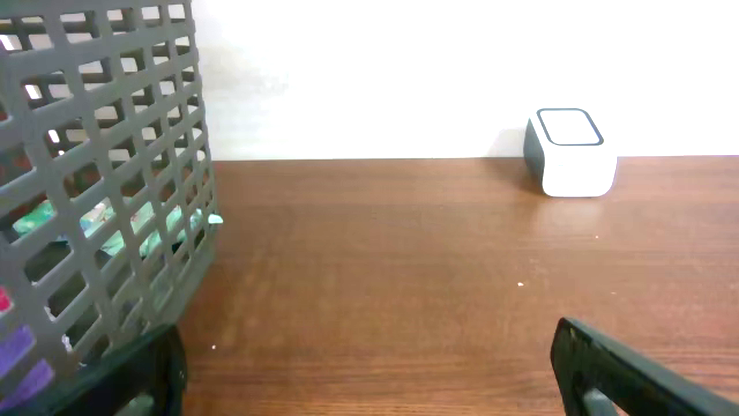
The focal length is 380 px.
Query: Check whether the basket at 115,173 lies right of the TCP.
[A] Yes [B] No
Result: B
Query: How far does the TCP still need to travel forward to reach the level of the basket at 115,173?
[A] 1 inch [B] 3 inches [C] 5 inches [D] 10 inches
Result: C
